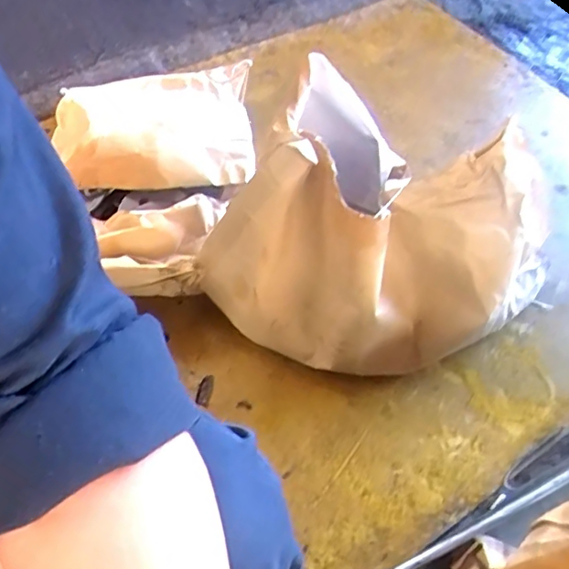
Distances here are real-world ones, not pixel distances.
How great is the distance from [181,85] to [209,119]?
12.6 cm

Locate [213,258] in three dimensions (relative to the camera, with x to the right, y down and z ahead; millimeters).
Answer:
(-102, -38, 807)

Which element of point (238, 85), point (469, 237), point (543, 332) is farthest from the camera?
point (238, 85)

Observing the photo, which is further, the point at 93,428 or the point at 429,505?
the point at 429,505

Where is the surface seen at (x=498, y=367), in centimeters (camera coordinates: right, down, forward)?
(31.5, 12.2, 82.3)

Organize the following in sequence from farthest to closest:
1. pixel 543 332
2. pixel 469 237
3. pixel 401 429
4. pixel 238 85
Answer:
pixel 238 85 > pixel 543 332 > pixel 401 429 > pixel 469 237

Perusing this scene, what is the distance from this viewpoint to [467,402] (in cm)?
79.6

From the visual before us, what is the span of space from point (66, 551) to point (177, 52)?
4.317ft

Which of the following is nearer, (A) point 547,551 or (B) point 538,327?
(A) point 547,551

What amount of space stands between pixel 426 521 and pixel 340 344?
0.245 metres

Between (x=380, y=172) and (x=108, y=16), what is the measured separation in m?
0.936

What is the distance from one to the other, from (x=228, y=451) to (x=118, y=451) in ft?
0.295

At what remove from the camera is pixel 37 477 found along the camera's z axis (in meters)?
0.202

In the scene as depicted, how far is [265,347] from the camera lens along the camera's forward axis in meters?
0.829

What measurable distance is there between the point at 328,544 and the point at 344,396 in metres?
0.194

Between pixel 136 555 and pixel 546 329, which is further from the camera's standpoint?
pixel 546 329

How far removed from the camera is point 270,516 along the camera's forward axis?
285 millimetres

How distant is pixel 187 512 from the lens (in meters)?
0.222

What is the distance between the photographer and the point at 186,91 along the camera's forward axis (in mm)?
1083

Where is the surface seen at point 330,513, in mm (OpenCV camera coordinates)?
(58, 290, 706)

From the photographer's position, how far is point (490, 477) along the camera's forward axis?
73.6cm

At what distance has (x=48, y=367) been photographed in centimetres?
21.1

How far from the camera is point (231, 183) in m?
0.912
